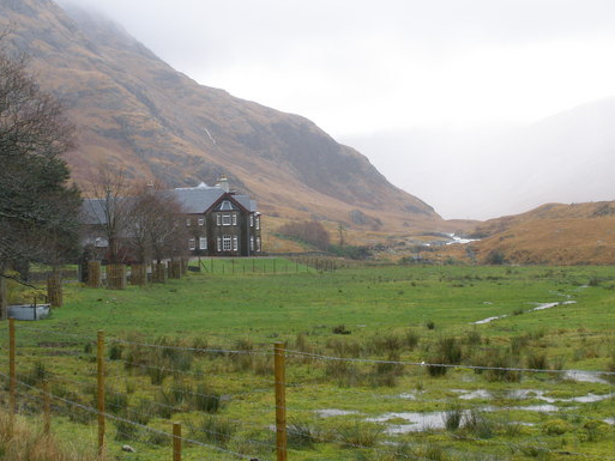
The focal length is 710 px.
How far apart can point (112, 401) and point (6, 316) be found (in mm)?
16281

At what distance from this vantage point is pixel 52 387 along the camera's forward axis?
13540 millimetres

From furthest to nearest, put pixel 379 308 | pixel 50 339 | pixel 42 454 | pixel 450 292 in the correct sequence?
1. pixel 450 292
2. pixel 379 308
3. pixel 50 339
4. pixel 42 454

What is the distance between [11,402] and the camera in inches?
403

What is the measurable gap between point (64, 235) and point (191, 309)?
1048cm

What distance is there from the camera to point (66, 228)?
18151 mm

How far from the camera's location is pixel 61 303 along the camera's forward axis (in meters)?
32.5

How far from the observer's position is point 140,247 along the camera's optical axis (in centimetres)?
5788

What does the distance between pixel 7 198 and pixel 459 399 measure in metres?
12.1

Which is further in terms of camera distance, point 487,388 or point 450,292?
point 450,292

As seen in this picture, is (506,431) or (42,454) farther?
(506,431)

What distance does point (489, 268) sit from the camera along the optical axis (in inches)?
2933

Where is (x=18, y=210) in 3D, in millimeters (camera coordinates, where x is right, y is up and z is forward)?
(-6984, 493, 17140)

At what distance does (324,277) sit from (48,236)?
3330 cm

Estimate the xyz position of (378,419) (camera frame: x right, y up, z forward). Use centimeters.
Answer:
(114, -304, 1147)

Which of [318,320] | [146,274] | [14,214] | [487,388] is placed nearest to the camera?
[487,388]

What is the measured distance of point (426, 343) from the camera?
65.7 feet

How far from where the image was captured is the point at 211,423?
426 inches

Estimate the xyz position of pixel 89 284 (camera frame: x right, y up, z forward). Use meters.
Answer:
(-13.69, -3.38, 44.62)

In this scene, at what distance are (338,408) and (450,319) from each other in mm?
16467

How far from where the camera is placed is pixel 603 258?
7989cm

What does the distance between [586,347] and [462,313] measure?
12994 millimetres

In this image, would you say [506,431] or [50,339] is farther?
[50,339]
